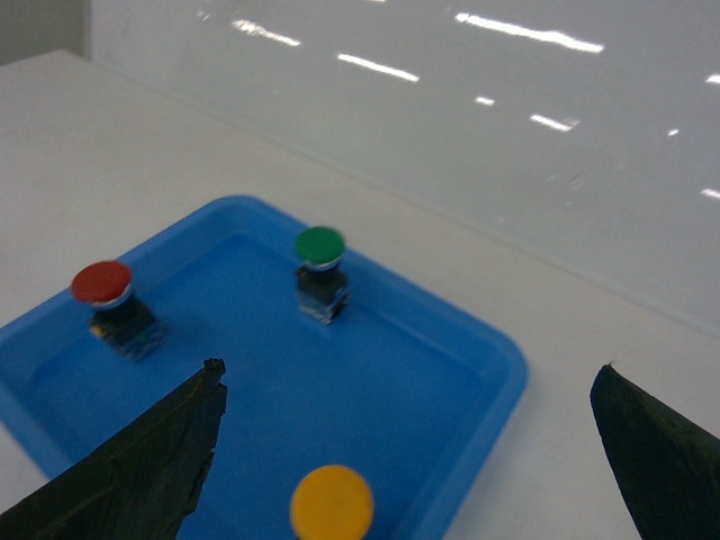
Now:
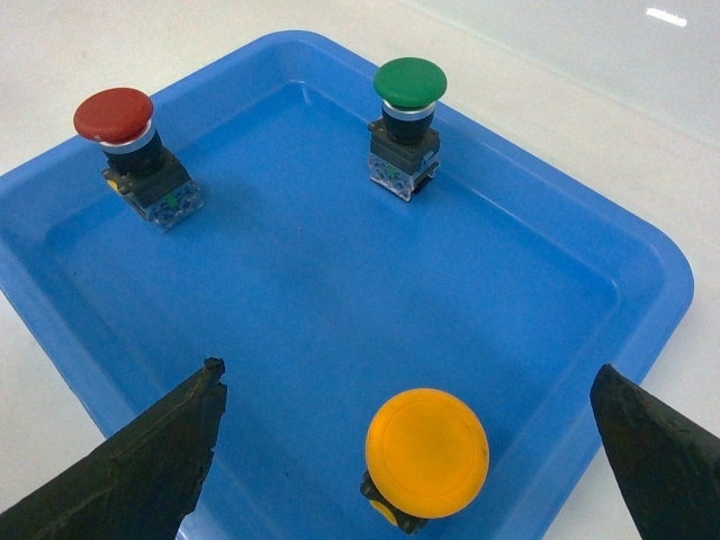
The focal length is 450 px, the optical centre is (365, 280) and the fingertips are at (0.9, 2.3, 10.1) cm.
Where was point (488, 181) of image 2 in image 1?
[387, 304]
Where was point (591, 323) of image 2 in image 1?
[467, 407]
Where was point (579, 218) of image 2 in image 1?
[453, 328]
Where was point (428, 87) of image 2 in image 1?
[332, 248]
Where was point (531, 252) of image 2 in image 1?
[422, 355]
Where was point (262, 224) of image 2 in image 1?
[214, 350]
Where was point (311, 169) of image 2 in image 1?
[252, 302]
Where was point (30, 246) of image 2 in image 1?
[21, 385]
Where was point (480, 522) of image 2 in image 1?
out of view
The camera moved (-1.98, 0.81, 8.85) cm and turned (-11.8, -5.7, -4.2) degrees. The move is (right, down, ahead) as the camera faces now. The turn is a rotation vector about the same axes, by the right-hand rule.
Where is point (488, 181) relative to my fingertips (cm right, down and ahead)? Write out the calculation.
In image 1: (387, 304)
Lens distortion: small
With the camera's turn undone = (387, 304) rotated by (11.8, 5.7, 4.2) degrees = (434, 214)
Shift in x = 434 − 488 = -54 px
Pixels from centre = 434 − 365 = 69 px
Depth = (focal length × move right − pixels from centre × move ahead) / shift = (450 × (-1.98) − 69 × 8.85) / (-54) = (-891 − 610.65) / (-54) = -1501.65 / (-54) = 27.8 cm
Right of the camera = (x − centre x) × depth / focal length = (488 − 365) × 27.8 / 450 = 7.6 cm
Down from the camera = (y − centre y) × depth / focal length = (181 − 280) × 27.8 / 450 = -6.1 cm
Offset = (right, down, depth) − fingertips = (7.6, -6.1, 27.8) − (0.9, 2.3, 10.1) = (6.7, -8.4, 17.7) cm
Between the fingers? no
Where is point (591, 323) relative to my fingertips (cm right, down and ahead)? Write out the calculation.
In image 1: (467, 407)
Lens distortion: small
With the camera's turn undone = (467, 407) rotated by (11.8, 5.7, 4.2) degrees = (504, 322)
Shift in x = 504 − 591 = -87 px
Pixels from centre = 504 − 365 = 139 px
Depth = (focal length × move right − pixels from centre × move ahead) / shift = (450 × (-1.98) − 139 × 8.85) / (-87) = (-891 − 1230.15) / (-87) = -2121.15 / (-87) = 24.4 cm
Right of the camera = (x − centre x) × depth / focal length = (591 − 365) × 24.4 / 450 = 12.3 cm
Down from the camera = (y − centre y) × depth / focal length = (323 − 280) × 24.4 / 450 = 2.3 cm
Offset = (right, down, depth) − fingertips = (12.3, 2.3, 24.4) − (0.9, 2.3, 10.1) = (11.4, 0.0, 14.3) cm
Between the fingers? no
